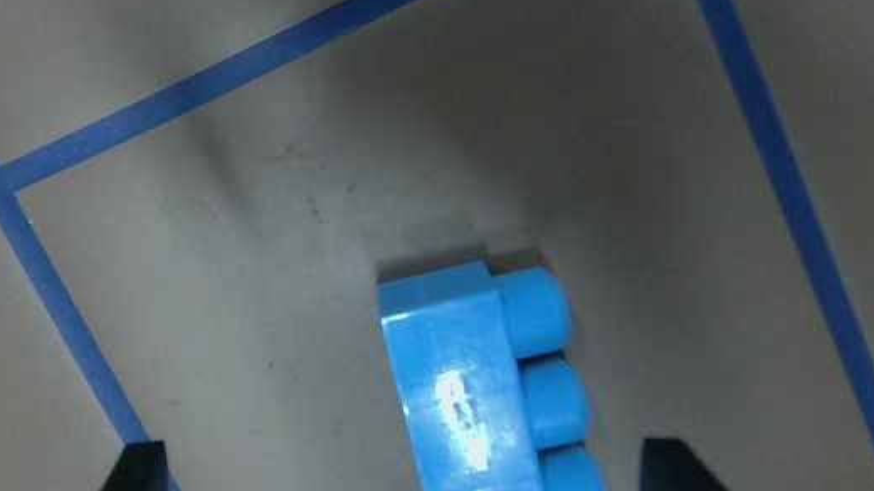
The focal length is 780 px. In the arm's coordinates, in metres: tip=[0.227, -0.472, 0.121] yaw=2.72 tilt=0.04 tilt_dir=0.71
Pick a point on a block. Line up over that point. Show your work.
Block: pixel (513, 481)
Going straight down, the gripper lands at: (395, 326)
Offset right in the picture ≈ 0.036 m
Offset up in the picture ≈ -0.052 m
Picture right, in the arm's axes = (cos(yaw), sin(yaw)) = (cos(2.72), sin(2.72)) = (-0.912, 0.409)
Picture up, in the arm's axes = (-sin(yaw), cos(yaw)) = (-0.409, -0.912)
Move = offset right × picture right + offset up × picture up = 0.036 × (-0.912, 0.409) + (-0.052) × (-0.409, -0.912) = (-0.012, 0.062) m
New position = tip + move = (0.227, -0.472) + (-0.012, 0.062) = (0.215, -0.410) m
Distance to move = √((-0.012)² + 0.062²) = 0.063 m
Lined up to begin with (within 0.02 m)? 0.063 ≥ 0.02, so no
